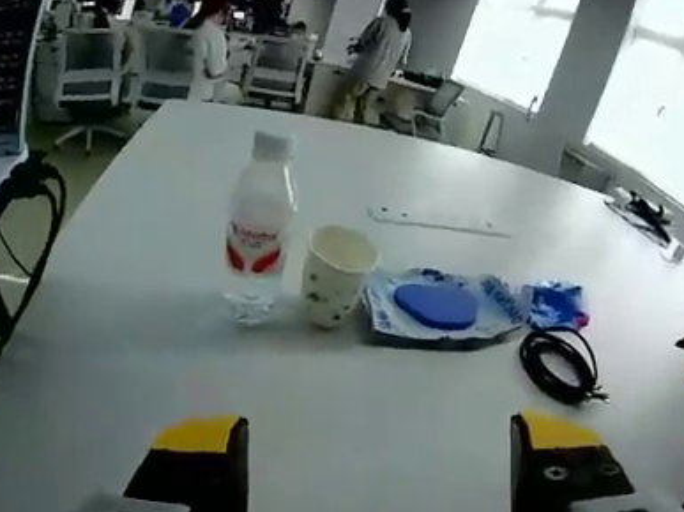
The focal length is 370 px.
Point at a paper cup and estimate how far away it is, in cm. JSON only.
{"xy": [334, 274], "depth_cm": 31.1}
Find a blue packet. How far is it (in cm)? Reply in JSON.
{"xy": [555, 304], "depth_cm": 51.0}
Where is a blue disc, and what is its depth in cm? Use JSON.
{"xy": [437, 306], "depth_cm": 42.0}
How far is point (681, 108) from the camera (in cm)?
185.5
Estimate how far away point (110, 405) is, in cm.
20.8
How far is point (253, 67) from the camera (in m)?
2.67
